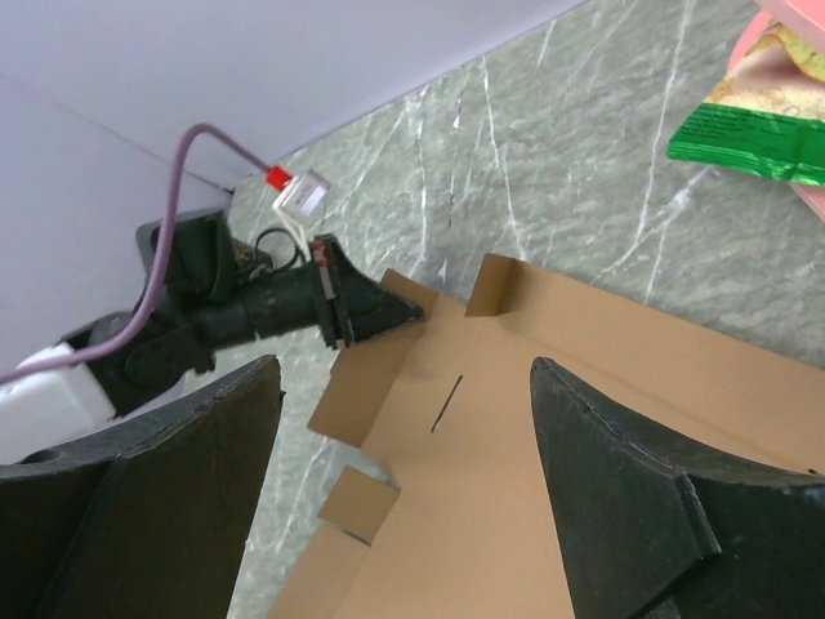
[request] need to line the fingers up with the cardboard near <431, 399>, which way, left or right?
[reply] Right.
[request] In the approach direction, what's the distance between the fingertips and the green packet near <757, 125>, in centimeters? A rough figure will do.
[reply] Approx. 20 cm.
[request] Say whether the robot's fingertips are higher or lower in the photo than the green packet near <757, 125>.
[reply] Lower.
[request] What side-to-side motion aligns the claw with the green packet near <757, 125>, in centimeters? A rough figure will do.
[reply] 21 cm to the right.
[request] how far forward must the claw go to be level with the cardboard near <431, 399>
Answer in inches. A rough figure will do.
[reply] Approx. 6 in.
